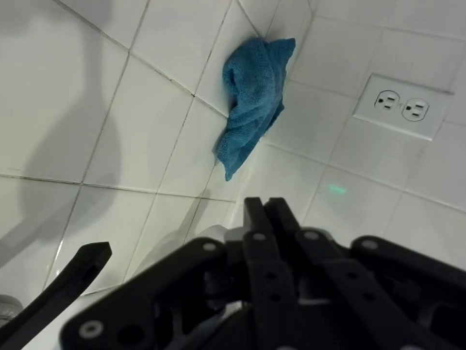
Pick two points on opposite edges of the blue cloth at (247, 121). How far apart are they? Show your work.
Real size ~ 16.3 cm
Edges: (239, 167), (262, 40)
Size in pixels = sqrt((262 - 239)**2 + (167 - 40)**2) = 129 px
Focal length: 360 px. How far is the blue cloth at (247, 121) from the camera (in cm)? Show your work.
Depth = focal length * real size / size in pixels = 360 * 16.3 / 129 = 45.5 cm
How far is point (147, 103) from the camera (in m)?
0.33
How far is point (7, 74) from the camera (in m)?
0.21
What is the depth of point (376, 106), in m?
0.52
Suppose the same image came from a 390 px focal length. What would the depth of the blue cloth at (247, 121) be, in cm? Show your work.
Depth = focal length * real size / size in pixels = 390 * 16.3 / 129 = 49.3 cm
